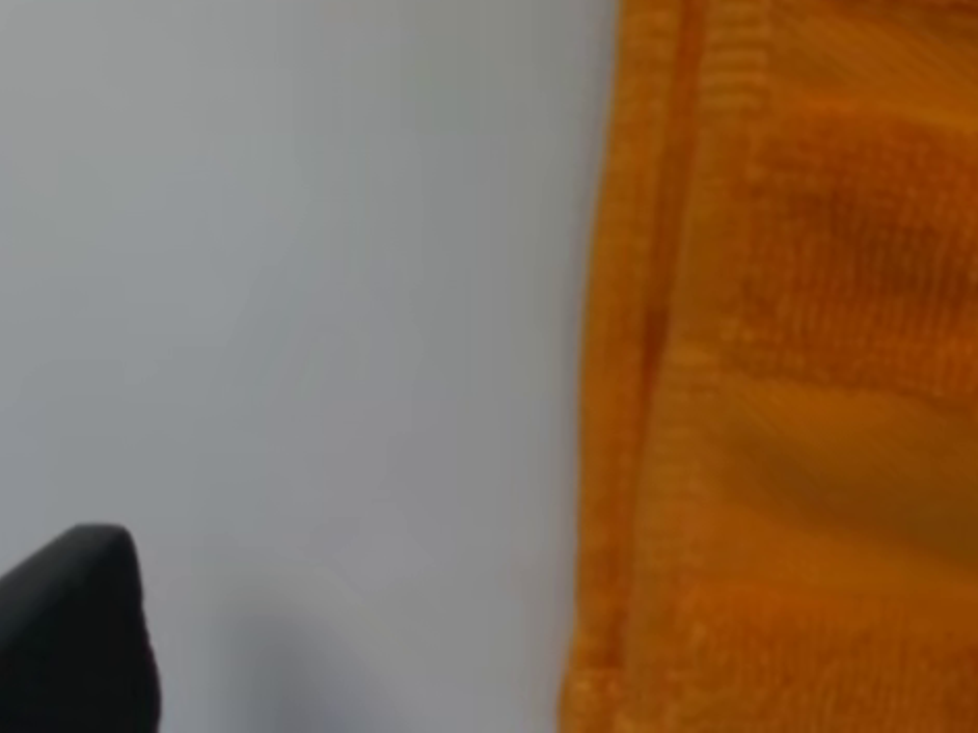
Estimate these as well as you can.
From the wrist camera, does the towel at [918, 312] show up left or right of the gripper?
It's right for the towel at [918, 312].
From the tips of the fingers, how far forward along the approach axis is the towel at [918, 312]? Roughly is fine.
Something like 2 centimetres.
